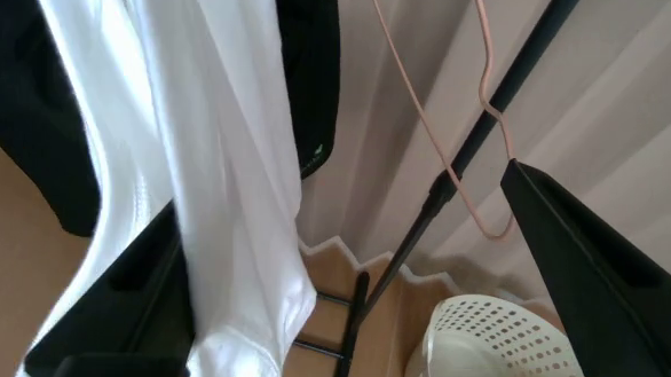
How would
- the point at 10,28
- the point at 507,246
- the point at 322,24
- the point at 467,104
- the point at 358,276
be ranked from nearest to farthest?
the point at 10,28, the point at 322,24, the point at 467,104, the point at 507,246, the point at 358,276

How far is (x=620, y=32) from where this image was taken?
0.532 metres

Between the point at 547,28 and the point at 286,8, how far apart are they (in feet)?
1.014

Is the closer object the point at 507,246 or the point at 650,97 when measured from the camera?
the point at 650,97

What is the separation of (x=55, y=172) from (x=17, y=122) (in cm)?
9.3

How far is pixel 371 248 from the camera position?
1252 millimetres

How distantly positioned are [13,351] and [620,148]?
5.189 ft

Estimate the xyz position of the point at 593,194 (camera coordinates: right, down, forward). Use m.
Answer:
(0.568, 0.012, 0.809)

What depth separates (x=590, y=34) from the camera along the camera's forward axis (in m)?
0.548

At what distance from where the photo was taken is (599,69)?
58.2 centimetres

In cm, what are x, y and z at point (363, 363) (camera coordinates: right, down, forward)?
(8.9, 55.1, 117.1)

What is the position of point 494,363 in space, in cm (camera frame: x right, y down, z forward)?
(51.1, 56.5, 118.9)

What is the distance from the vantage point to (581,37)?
0.556m

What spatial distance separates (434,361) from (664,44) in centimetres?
101.9

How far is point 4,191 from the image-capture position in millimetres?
1329

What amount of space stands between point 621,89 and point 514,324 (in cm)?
72.0

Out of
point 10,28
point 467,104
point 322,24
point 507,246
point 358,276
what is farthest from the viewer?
point 358,276

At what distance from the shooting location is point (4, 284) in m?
1.153

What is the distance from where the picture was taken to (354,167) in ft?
3.348

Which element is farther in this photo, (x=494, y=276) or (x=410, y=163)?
(x=494, y=276)

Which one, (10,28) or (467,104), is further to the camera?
(467,104)

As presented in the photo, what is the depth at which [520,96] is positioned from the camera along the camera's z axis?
671 millimetres

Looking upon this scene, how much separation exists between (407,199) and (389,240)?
10.51 inches
